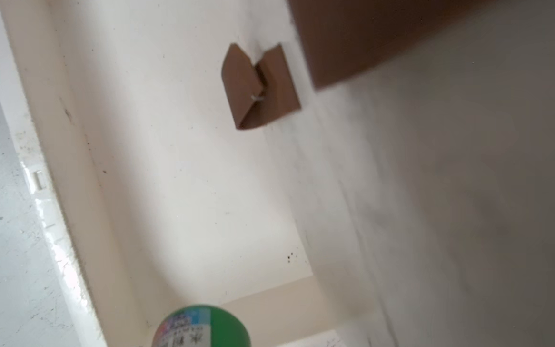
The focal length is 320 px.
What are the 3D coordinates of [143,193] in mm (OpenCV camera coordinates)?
(-102, 14, 226)

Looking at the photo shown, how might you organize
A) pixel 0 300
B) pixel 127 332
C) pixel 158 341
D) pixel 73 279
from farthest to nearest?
pixel 0 300 > pixel 127 332 > pixel 73 279 > pixel 158 341

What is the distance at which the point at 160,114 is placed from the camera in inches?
8.95

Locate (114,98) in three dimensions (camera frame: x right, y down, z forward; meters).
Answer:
(-0.122, -0.052, 0.220)

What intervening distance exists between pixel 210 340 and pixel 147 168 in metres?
0.174

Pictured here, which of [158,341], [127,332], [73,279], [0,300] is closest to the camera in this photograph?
[158,341]

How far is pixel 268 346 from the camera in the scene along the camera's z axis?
20.5 centimetres

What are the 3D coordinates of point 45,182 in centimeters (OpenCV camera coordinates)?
(-12.1, 0.4, 14.5)

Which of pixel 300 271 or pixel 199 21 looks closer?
pixel 199 21

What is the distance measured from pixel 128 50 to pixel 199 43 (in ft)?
0.172

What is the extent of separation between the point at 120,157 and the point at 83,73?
63 mm

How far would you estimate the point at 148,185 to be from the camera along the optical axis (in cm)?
22.7

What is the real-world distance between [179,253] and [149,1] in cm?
17.6

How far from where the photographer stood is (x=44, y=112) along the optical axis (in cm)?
15.8

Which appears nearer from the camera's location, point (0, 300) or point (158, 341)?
point (158, 341)

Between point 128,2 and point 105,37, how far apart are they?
0.096ft

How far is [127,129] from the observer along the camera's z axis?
222mm

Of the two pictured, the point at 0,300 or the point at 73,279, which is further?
the point at 0,300

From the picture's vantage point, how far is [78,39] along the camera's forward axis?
0.213m

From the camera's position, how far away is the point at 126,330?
7.28 inches

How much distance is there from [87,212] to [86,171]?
0.030 metres

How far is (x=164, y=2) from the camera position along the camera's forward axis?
226 mm

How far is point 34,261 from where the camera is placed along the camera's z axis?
8.26 inches
